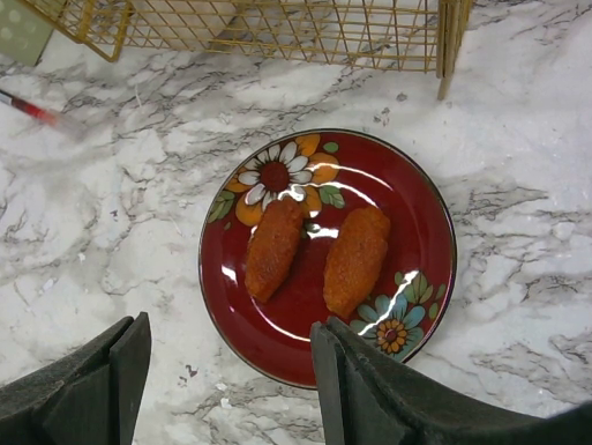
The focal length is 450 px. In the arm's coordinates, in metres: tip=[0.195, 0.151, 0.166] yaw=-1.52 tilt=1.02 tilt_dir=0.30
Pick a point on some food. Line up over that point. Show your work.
Food: at (358, 251)
Going straight down, the gripper lands at: (334, 320)
Error right in the image ≈ 0.021 m
Error up in the image ≈ 0.040 m
Image right, in the arm's axes = (cos(yaw), sin(yaw)) = (cos(-1.52), sin(-1.52)) = (0.051, -0.999)
Image up, in the arm's axes = (-sin(yaw), cos(yaw)) = (0.999, 0.051)
Move = error right * image right + error up * image up = 0.021 * (0.051, -0.999) + 0.040 * (0.999, 0.051) = (0.041, -0.019) m
Goal = tip + move = (0.195, 0.151) + (0.041, -0.019) = (0.236, 0.132) m
Length of the move = sqrt(0.041^2 + (-0.019)^2) = 0.045 m
Lined up before moving (within 0.02 m)? 0.045 >= 0.02, so no
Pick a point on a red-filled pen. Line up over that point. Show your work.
Red-filled pen: at (45, 116)
Going straight down, the gripper lands at: (334, 320)
Error right in the image ≈ -0.241 m
Error up in the image ≈ 0.177 m
Image right, in the arm's axes = (cos(yaw), sin(yaw)) = (cos(-1.52), sin(-1.52)) = (0.051, -0.999)
Image up, in the arm's axes = (-sin(yaw), cos(yaw)) = (0.999, 0.051)
Move = error right * image right + error up * image up = -0.241 * (0.051, -0.999) + 0.177 * (0.999, 0.051) = (0.165, 0.250) m
Goal = tip + move = (0.195, 0.151) + (0.165, 0.250) = (0.360, 0.401) m
Length of the move = sqrt(0.165^2 + 0.250^2) = 0.300 m
Lined up before moving (within 0.02 m)? 0.300 >= 0.02, so no
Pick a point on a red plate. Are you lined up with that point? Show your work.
Red plate: at (341, 172)
Going straight down, the gripper lands at: (334, 320)
Error right in the image ≈ 0.011 m
Error up in the image ≈ 0.092 m
Image right, in the arm's axes = (cos(yaw), sin(yaw)) = (cos(-1.52), sin(-1.52)) = (0.051, -0.999)
Image up, in the arm's axes = (-sin(yaw), cos(yaw)) = (0.999, 0.051)
Move = error right * image right + error up * image up = 0.011 * (0.051, -0.999) + 0.092 * (0.999, 0.051) = (0.092, -0.006) m
Goal = tip + move = (0.195, 0.151) + (0.092, -0.006) = (0.287, 0.145) m
Length of the move = sqrt(0.092^2 + (-0.006)^2) = 0.092 m
Lined up (within 0.02 m)? 0.092 >= 0.02, so no
